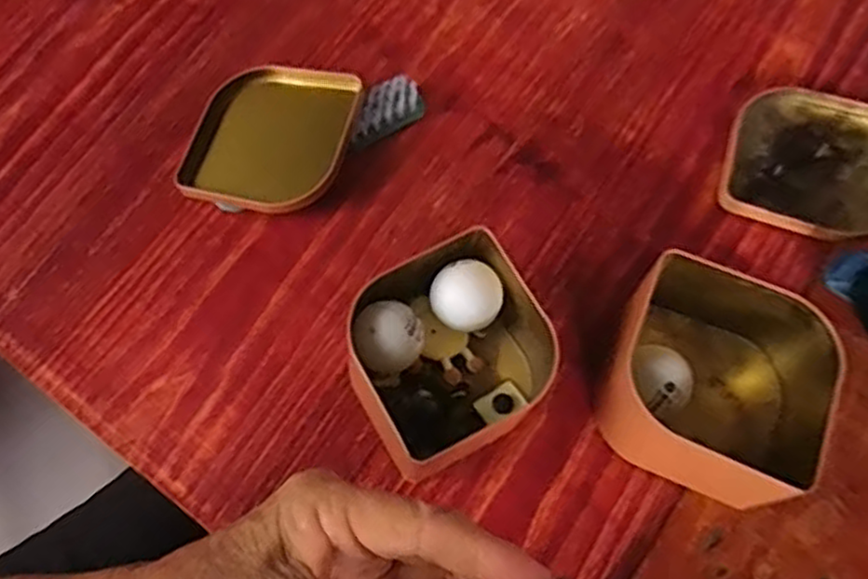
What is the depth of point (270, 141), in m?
0.46
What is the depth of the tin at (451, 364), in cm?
39.9
